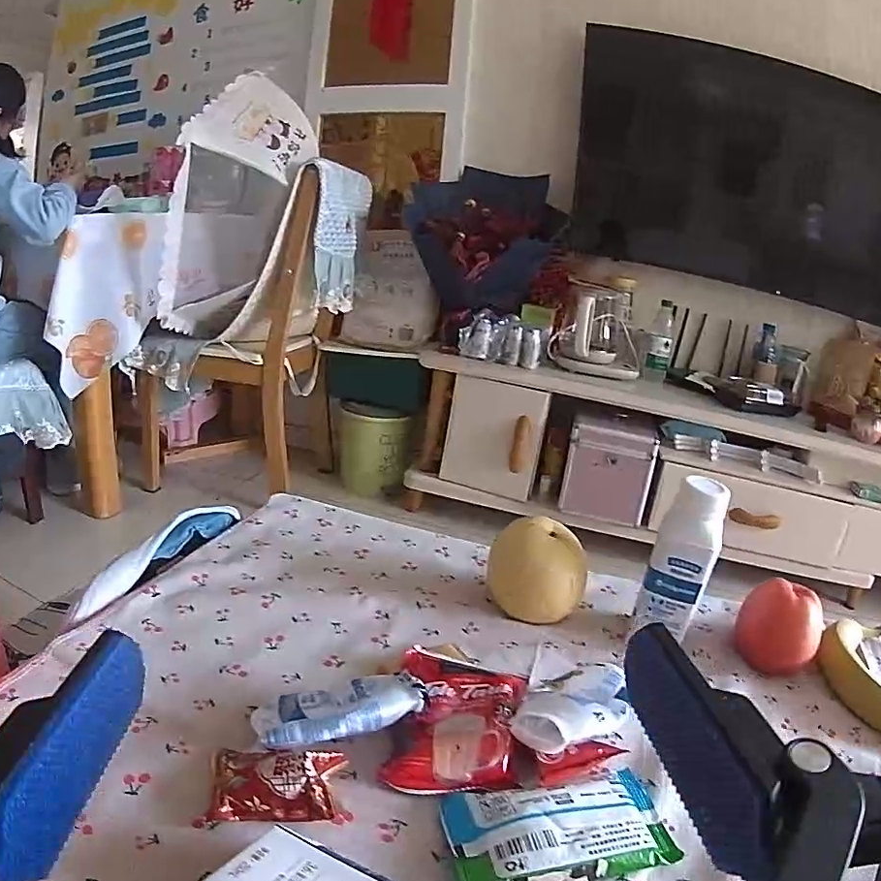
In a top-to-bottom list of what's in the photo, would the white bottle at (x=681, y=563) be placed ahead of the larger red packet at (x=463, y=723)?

yes

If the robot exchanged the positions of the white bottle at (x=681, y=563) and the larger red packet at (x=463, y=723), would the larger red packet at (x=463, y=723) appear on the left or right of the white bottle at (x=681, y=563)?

right

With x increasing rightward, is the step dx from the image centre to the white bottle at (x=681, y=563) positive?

yes

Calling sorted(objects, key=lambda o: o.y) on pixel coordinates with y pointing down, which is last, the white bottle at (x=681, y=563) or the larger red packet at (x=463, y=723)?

the larger red packet

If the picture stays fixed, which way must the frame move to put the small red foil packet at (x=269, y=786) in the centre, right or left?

left

